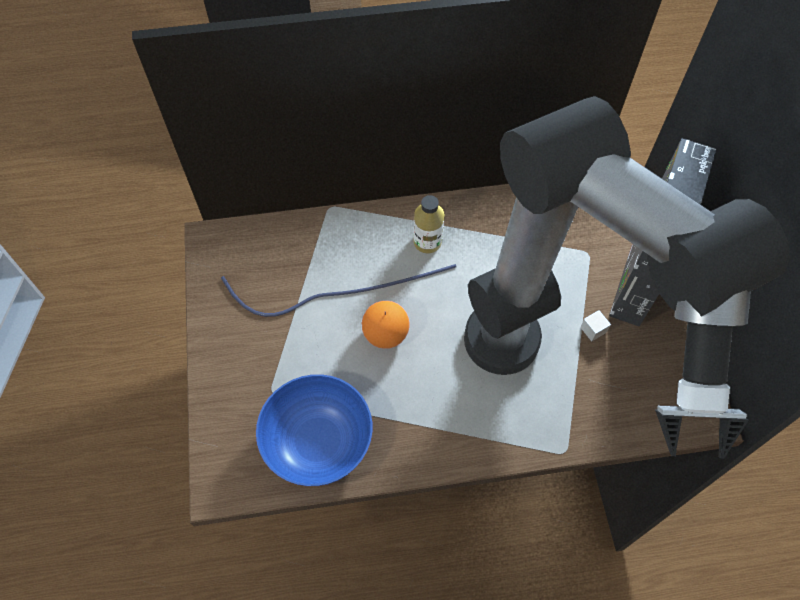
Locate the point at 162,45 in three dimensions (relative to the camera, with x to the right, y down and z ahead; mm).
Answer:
(-404, -433, 1319)

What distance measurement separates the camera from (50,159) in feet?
8.93

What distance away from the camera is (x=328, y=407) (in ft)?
4.26

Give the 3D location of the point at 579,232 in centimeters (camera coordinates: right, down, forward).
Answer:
(34.3, -12.9, 147.9)

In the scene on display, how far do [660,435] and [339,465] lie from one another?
0.53 m

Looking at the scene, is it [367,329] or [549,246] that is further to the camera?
[367,329]

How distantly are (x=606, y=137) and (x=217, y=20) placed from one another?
151.8 cm

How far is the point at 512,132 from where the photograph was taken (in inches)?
33.91

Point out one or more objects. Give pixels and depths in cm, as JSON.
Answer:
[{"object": "bowl", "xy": [314, 430], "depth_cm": 128.6}, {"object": "cube", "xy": [595, 325], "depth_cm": 134.7}]

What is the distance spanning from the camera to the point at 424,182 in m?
1.77

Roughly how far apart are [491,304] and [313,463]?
0.39 m

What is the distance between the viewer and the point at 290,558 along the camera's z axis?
2079mm

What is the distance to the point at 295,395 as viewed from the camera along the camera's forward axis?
128.8 centimetres

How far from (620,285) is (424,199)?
1.251 feet

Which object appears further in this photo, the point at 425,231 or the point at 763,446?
the point at 763,446

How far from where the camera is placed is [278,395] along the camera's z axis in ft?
4.16

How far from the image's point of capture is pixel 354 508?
214.3 cm

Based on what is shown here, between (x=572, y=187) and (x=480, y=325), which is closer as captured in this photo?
(x=572, y=187)
